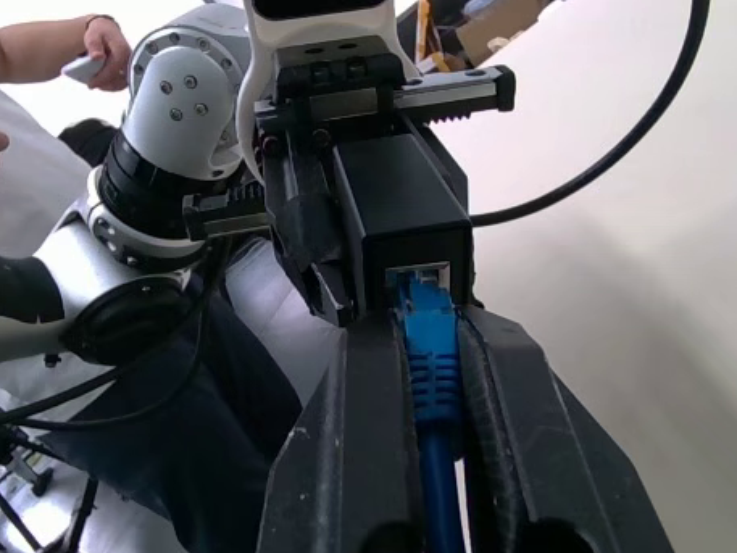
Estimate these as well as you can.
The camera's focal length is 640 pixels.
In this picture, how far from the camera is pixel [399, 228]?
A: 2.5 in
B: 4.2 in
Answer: B
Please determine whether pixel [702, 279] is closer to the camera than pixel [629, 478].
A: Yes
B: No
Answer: B
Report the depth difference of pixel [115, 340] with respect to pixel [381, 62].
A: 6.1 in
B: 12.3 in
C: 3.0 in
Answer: A
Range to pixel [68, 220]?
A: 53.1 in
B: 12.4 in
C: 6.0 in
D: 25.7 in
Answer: B
